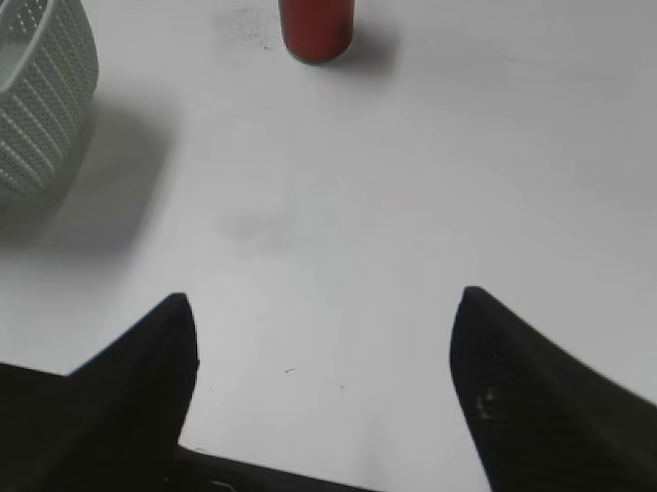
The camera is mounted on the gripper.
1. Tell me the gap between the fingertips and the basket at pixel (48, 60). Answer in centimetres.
22.9 centimetres from the fingertips.
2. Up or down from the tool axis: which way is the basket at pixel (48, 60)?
The gripper should go up.
